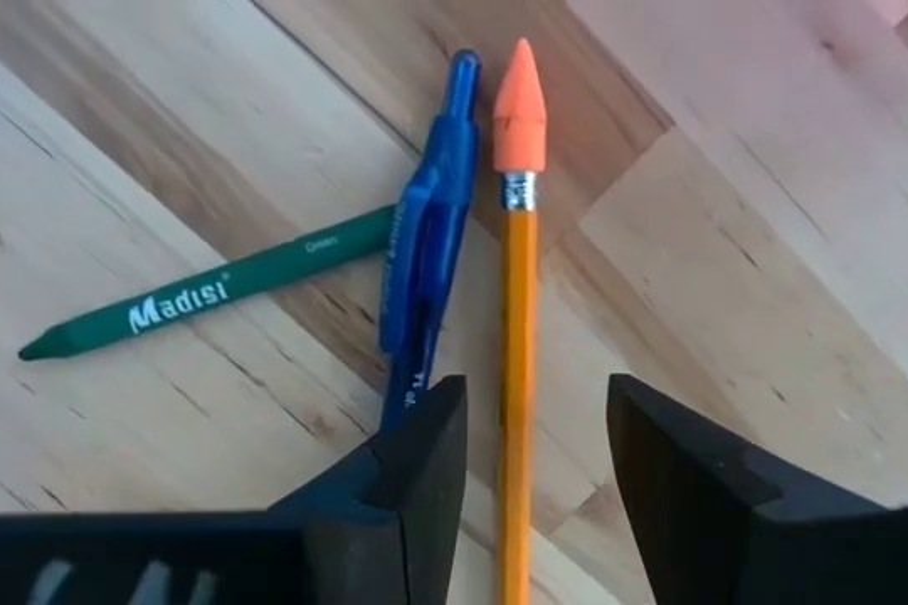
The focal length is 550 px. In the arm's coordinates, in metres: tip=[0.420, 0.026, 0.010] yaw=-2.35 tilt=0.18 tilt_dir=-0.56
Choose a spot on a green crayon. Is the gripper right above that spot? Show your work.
Green crayon: pixel (197, 303)
Where the gripper would land: (542, 378)
Offset right in the image ≈ -0.073 m
Offset up in the image ≈ 0.017 m
Image right, in the arm's axes = (cos(yaw), sin(yaw)) = (cos(-2.35), sin(-2.35)) = (-0.703, -0.711)
Image up, in the arm's axes = (-sin(yaw), cos(yaw)) = (0.711, -0.703)
Move = offset right × image right + offset up × image up = -0.073 × (-0.703, -0.711) + 0.017 × (0.711, -0.703) = (0.063, 0.040) m
New position = tip + move = (0.420, 0.026) + (0.063, 0.040) = (0.483, 0.066) m
Length of the move = √(0.063² + 0.040²) = 0.075 m
Lined up (within 0.02 m)? 0.075 ≥ 0.02, so no
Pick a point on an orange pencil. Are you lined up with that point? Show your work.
Orange pencil: pixel (517, 336)
Where the gripper would land: (542, 378)
Offset right in the image ≈ -0.006 m
Offset up in the image ≈ 0.010 m
Image right, in the arm's axes = (cos(yaw), sin(yaw)) = (cos(-2.35), sin(-2.35)) = (-0.703, -0.711)
Image up, in the arm's axes = (-sin(yaw), cos(yaw)) = (0.711, -0.703)
Move = offset right × image right + offset up × image up = -0.006 × (-0.703, -0.711) + 0.010 × (0.711, -0.703) = (0.011, -0.003) m
New position = tip + move = (0.420, 0.026) + (0.011, -0.003) = (0.431, 0.023) m
Length of the move = √(0.011² + (-0.003)²) = 0.011 m
Lined up (within 0.02 m)? 0.011 < 0.02, so yes
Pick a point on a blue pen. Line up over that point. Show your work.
Blue pen: pixel (424, 252)
Where the gripper would land: (542, 378)
Offset right in the image ≈ -0.025 m
Offset up in the image ≈ 0.028 m
Image right, in the arm's axes = (cos(yaw), sin(yaw)) = (cos(-2.35), sin(-2.35)) = (-0.703, -0.711)
Image up, in the arm's axes = (-sin(yaw), cos(yaw)) = (0.711, -0.703)
Move = offset right × image right + offset up × image up = -0.025 × (-0.703, -0.711) + 0.028 × (0.711, -0.703) = (0.037, -0.002) m
New position = tip + move = (0.420, 0.026) + (0.037, -0.002) = (0.457, 0.024) m
Length of the move = √(0.037² + (-0.002)²) = 0.037 m
Already lined up (within 0.02 m)? 0.037 ≥ 0.02, so no
